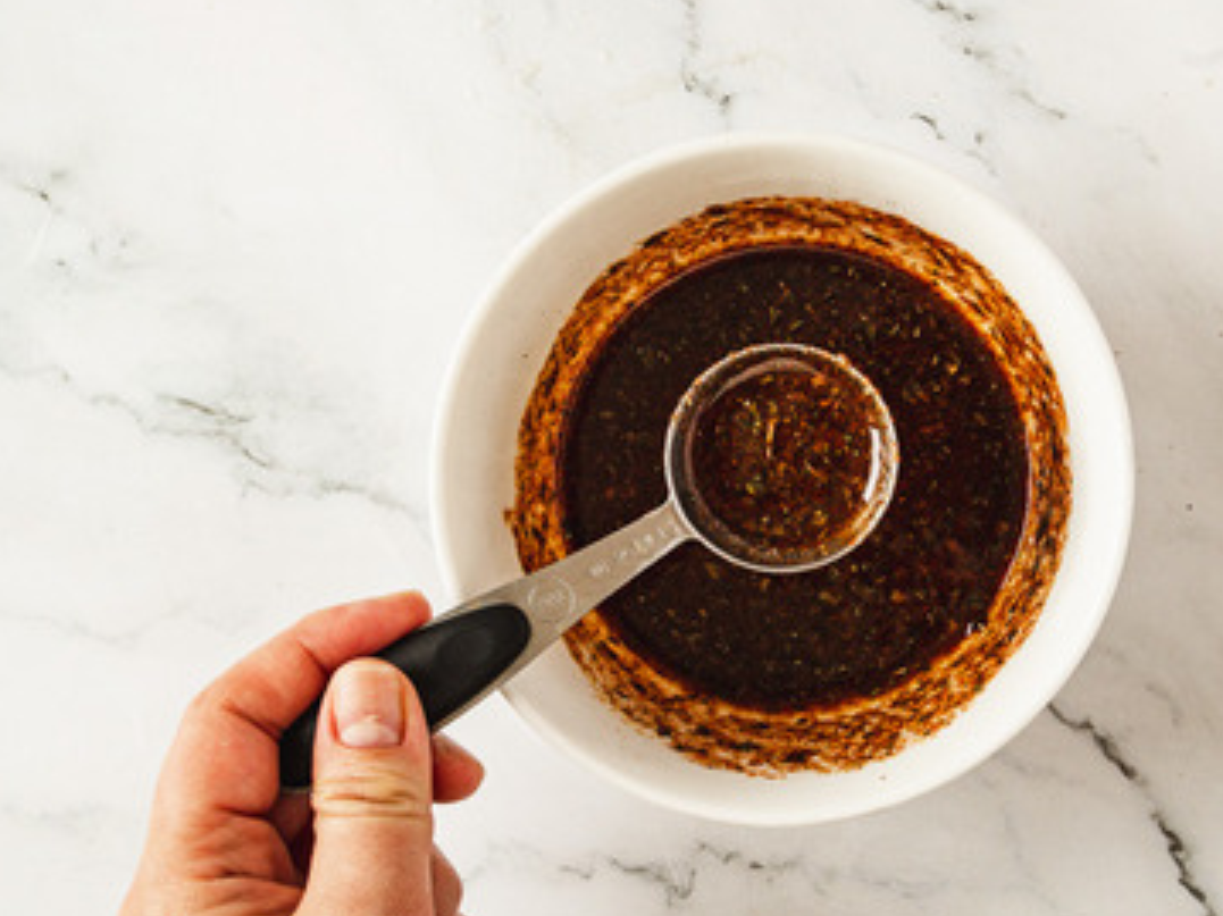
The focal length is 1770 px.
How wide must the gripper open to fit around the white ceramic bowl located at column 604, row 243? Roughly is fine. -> 14 centimetres
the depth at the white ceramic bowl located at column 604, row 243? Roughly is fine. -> 37 centimetres
